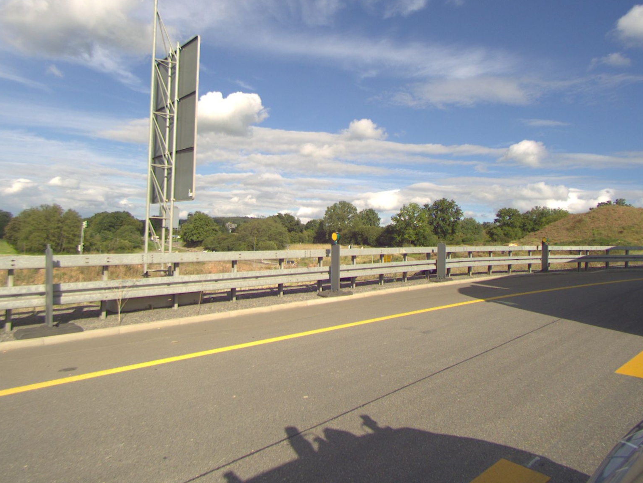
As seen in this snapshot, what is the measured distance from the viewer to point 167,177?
27.9 ft

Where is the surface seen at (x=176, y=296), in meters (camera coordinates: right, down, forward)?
(-2.78, 1.01, 7.88)

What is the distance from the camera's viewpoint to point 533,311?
8.70 metres

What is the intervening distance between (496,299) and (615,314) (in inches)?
92.5

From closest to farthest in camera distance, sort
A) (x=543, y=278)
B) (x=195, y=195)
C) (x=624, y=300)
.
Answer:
1. (x=195, y=195)
2. (x=624, y=300)
3. (x=543, y=278)

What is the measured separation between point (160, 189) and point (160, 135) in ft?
3.77

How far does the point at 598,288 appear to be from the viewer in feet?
41.7

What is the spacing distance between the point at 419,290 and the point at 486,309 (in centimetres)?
303

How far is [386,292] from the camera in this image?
11.2m

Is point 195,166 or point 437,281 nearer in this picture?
point 195,166

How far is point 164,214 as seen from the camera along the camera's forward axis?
27.6 ft

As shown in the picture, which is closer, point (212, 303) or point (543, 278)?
point (212, 303)

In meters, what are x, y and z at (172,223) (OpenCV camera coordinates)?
(-2.97, -0.34, 8.16)

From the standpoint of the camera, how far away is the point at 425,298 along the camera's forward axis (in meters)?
10.1

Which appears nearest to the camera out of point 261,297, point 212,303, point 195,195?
point 195,195

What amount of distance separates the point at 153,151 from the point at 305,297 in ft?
15.2

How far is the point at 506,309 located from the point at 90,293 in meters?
7.73

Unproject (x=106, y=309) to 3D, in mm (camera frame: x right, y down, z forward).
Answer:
(-3981, 1205, 7539)

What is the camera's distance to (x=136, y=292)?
6952 millimetres

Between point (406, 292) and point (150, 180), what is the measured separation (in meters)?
6.99

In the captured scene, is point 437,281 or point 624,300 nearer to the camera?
point 624,300

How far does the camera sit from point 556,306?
9320 mm

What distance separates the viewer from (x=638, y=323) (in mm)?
7620
